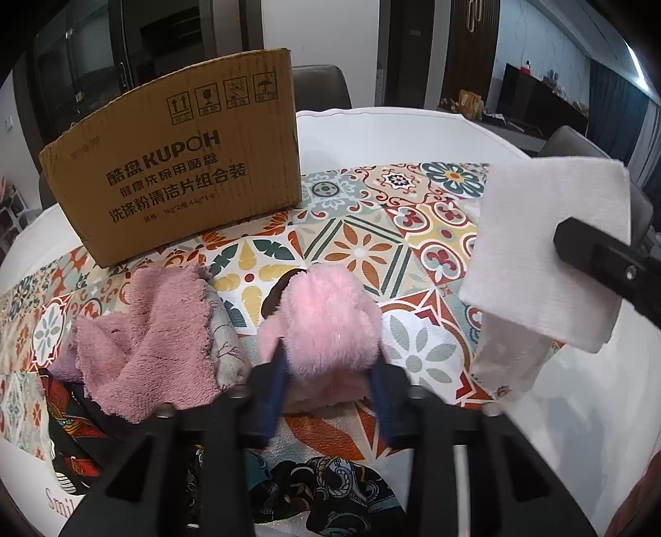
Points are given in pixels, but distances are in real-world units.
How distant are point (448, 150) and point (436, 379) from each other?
37.8 centimetres

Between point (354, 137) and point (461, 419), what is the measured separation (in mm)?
409

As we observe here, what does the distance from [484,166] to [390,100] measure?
11.085 feet

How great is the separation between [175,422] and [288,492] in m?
0.061

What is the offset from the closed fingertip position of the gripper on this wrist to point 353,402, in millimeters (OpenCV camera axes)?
(15, 35, 4)

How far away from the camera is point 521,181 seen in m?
0.081

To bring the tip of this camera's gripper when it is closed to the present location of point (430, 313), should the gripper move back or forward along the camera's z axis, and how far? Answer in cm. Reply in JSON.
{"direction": "forward", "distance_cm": 4.0}

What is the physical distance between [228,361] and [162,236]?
156 millimetres

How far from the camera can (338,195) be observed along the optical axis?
256 mm

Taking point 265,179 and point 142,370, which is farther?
point 265,179

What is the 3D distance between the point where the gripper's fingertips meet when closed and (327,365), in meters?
0.036

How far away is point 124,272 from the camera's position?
0.650 ft

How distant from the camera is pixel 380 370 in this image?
9.2 cm

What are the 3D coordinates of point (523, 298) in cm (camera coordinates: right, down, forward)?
(7.7, 0.7, 7.8)

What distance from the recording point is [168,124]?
131 mm

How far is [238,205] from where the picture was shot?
212mm

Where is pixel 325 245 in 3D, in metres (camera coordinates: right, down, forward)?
(-0.002, -0.030, 0.211)

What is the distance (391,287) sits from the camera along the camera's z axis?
18.5 cm

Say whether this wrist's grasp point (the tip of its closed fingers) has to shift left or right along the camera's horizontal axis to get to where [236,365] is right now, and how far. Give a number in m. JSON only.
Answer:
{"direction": "left", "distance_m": 0.047}

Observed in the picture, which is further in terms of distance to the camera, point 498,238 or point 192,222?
point 192,222

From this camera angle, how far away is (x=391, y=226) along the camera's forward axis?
0.743 ft

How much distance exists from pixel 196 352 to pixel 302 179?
226 mm

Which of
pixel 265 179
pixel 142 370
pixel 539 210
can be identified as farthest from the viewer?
pixel 265 179

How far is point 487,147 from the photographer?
0.393 m

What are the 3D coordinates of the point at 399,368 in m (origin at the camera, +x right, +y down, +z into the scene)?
(0.028, 0.034, 0.093)

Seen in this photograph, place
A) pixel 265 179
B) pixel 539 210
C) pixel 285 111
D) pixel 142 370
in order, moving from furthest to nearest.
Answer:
1. pixel 265 179
2. pixel 285 111
3. pixel 142 370
4. pixel 539 210

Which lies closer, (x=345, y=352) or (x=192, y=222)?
(x=345, y=352)
